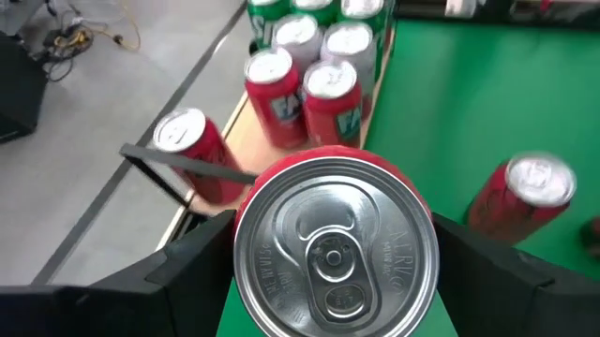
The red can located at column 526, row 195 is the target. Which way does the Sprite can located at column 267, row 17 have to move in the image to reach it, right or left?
Right.
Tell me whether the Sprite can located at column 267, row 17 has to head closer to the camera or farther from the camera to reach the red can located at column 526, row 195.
Closer.
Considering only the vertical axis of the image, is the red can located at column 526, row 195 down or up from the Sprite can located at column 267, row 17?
Down.
